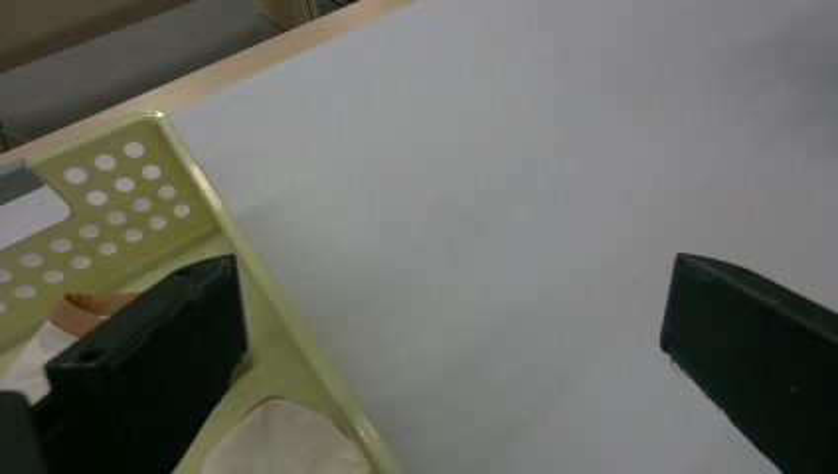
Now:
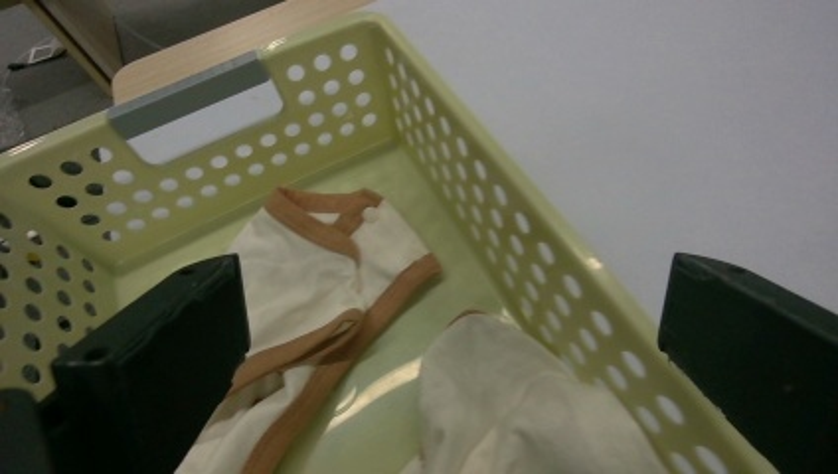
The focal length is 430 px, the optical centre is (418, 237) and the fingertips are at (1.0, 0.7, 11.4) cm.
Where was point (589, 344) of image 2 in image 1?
[363, 436]
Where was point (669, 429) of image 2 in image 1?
out of view
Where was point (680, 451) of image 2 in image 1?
out of view
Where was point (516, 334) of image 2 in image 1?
[311, 417]
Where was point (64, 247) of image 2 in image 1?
out of view
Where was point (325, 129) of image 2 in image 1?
[129, 226]
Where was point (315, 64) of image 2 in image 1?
[97, 164]
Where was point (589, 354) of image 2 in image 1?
[366, 443]
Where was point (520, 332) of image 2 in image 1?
[315, 414]
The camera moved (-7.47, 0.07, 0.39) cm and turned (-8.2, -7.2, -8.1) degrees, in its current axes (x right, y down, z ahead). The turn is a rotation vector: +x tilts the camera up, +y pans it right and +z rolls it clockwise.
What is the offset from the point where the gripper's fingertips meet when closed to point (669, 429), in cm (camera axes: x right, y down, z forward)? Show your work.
Same point in image 1: out of view, so can't triangulate
Depth ≈ 12.9 cm
Right of the camera = (x - centre x) · depth / focal length = (669 - 418) · 12.9 / 430 = 7.5 cm
Down from the camera = (y - centre y) · depth / focal length = (429 - 237) · 12.9 / 430 = 5.8 cm
Offset = (right, down, depth) - fingertips = (7.5, 5.8, 12.9) - (1.0, 0.7, 11.4) = (6.5, 5.1, 1.5) cm
If I closed now, would that point be between the fingertips? no
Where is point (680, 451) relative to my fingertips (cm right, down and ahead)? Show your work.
Same point in image 1: out of view, so can't triangulate
Depth ≈ 12.9 cm
Right of the camera ≈ 8.0 cm
Down from the camera ≈ 6.5 cm
Offset = (right, down, depth) - fingertips = (8.0, 6.5, 12.9) - (1.0, 0.7, 11.4) = (7.0, 5.8, 1.5) cm
If I closed now, would that point be between the fingertips? no
